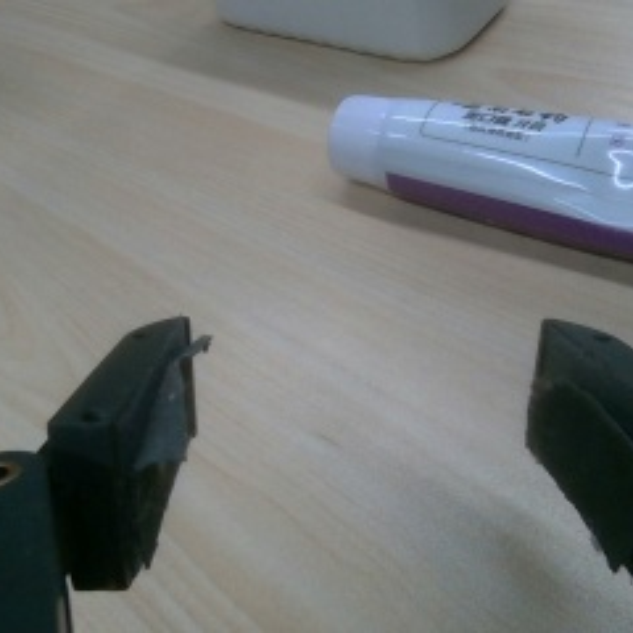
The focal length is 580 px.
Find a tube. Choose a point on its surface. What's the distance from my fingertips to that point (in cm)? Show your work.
Where the fingertips would meet: at (355, 349), depth: about 11.2 cm
Tube: at (623, 180), depth: about 14.8 cm
Forward = object depth - fingertip depth = 14.8 - 11.2 = 3.6 cm
Right of the fingertips: about 7.3 cm
Down from the fingertips: about -4.2 cm
Total distance = sqrt(forward^2 + right^2 + down^2) = sqrt(3.6^2 + 7.3^2 + (-4.2)^2) = 9.2 cm
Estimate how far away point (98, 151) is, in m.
0.256
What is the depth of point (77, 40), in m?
0.325
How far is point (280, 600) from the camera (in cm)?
13.2
